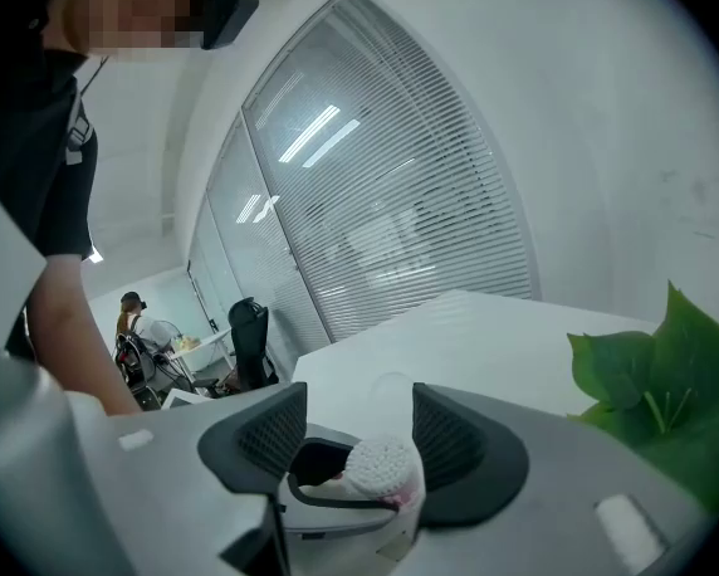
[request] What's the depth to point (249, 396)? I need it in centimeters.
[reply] 6.6 centimeters
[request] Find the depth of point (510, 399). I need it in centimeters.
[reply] 18.8 centimeters
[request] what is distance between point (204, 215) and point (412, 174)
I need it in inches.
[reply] 103.6 inches
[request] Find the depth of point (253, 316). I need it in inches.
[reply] 48.7 inches
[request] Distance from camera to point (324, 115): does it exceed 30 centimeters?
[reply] yes
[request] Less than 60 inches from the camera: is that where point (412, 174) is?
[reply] yes
